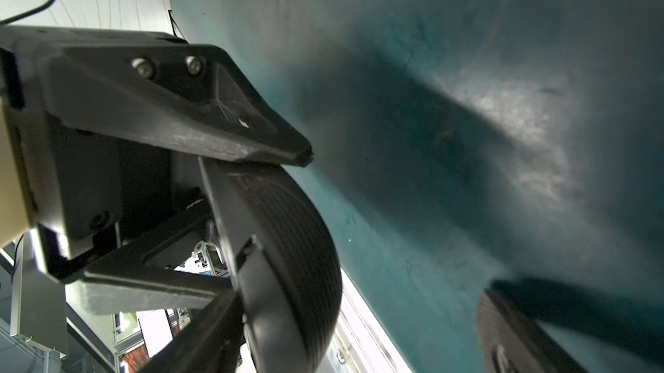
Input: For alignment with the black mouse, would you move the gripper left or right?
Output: Left.
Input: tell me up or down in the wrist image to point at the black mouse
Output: Up.
